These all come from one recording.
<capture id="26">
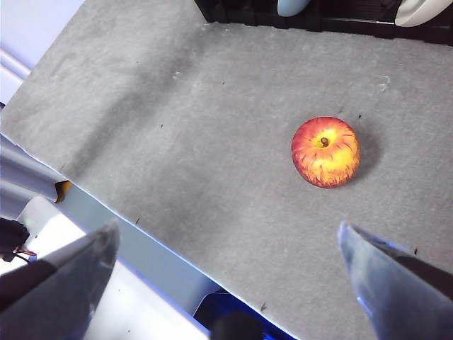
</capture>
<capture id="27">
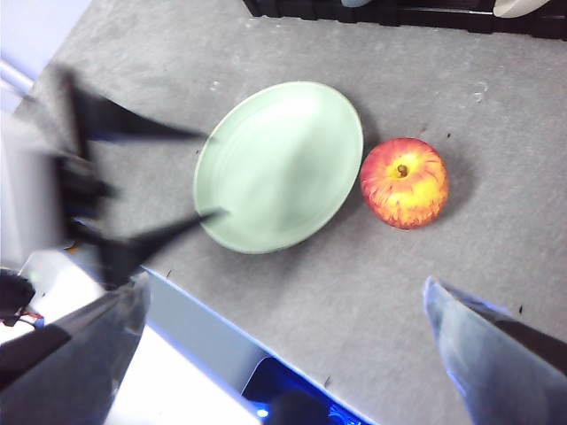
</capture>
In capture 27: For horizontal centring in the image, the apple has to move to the left.
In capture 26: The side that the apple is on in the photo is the right.
